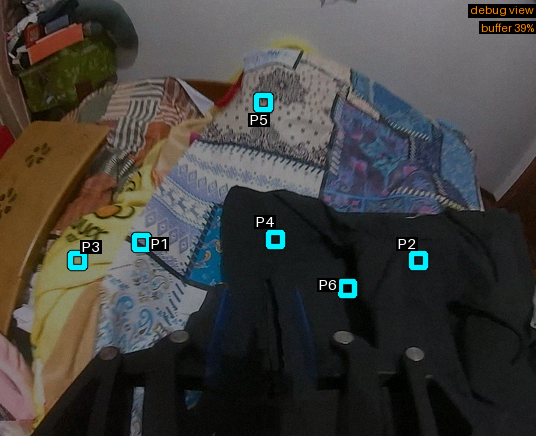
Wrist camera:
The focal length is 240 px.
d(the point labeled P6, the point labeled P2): 3.6 inches
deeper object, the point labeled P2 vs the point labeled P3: The point labeled P2
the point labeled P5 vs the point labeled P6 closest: The point labeled P6
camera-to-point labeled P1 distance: 9.0 inches
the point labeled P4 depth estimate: 10.6 inches
